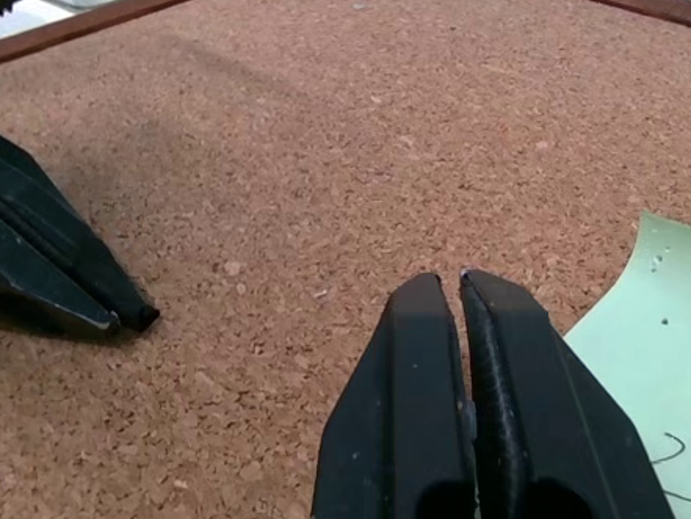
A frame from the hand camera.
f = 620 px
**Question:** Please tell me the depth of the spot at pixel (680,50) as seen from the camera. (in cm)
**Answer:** Somewhere near 18.7cm.

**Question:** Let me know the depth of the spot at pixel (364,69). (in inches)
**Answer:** About 7.8in from the camera.

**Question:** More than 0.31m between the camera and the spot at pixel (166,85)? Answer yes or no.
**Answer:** no

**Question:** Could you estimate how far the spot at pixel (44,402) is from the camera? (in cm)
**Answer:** 11.4cm.

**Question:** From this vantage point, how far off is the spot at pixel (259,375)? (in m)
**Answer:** That's 0.113m.

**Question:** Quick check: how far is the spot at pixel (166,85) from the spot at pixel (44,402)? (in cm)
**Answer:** Approximately 12.2cm.

